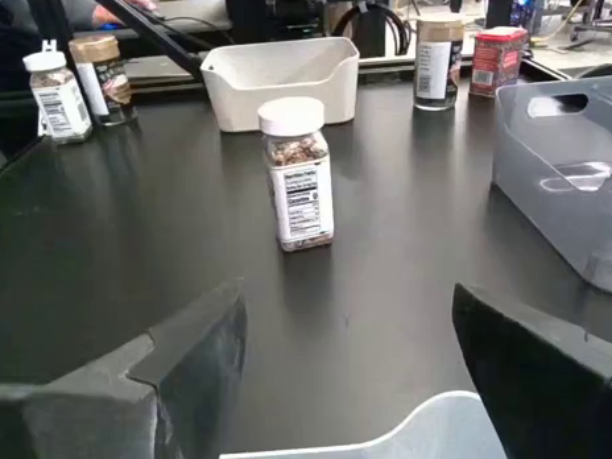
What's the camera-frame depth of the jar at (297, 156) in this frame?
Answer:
29.7 centimeters.
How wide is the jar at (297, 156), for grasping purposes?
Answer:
4.5 centimeters.
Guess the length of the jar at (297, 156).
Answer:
11.4 centimeters.
